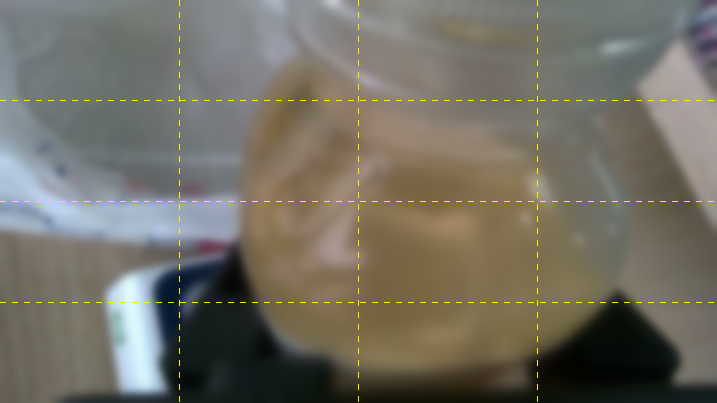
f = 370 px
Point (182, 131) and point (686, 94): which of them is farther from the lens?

Point (182, 131)

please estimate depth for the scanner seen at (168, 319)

Approx. 178 mm

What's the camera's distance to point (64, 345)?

Approx. 186 mm

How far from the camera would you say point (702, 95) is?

Approx. 174 mm

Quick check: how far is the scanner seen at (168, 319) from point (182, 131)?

Approx. 146 mm

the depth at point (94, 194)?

Approx. 168 mm

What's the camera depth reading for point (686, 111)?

Approx. 182 mm

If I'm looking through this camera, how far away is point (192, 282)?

Approx. 188 mm

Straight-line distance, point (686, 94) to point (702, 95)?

Approx. 8 mm

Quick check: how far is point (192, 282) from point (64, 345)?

Approx. 73 mm

